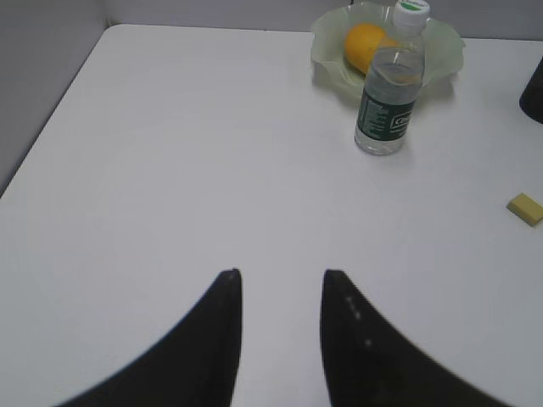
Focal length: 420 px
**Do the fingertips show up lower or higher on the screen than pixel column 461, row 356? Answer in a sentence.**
In the photo, the fingertips appear higher than pixel column 461, row 356.

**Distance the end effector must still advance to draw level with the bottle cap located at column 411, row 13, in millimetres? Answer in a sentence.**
For the fingertips to be even with the bottle cap located at column 411, row 13, the arm must advance 315 millimetres.

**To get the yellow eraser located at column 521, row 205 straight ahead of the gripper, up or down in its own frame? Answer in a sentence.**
In the gripper's own frame, the vertical direction toward the yellow eraser located at column 521, row 205 is down.

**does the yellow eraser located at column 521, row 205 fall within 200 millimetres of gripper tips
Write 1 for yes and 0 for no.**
0

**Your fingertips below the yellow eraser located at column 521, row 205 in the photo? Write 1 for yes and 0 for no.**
1.

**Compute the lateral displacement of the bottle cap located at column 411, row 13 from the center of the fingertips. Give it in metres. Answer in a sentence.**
Lining my fingers up with the bottle cap located at column 411, row 13 takes a sideways move of 0.123 metres to the right.

